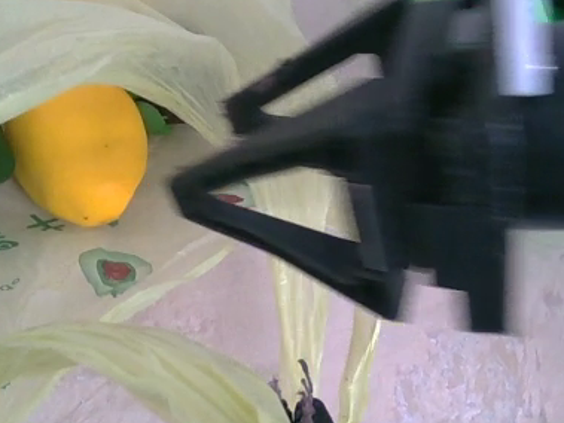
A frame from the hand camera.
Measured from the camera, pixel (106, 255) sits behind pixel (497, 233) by 18.2 centimetres.
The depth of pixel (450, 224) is 13.1 centimetres.
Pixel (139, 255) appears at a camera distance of 31.6 centimetres.
